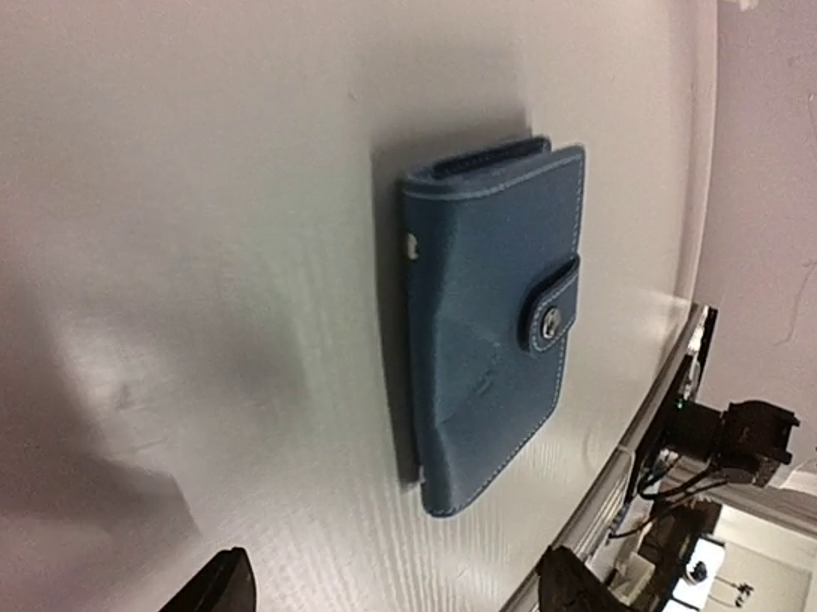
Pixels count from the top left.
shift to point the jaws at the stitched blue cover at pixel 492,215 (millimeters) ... right 24, then up 58
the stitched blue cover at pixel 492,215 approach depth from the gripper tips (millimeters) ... 57
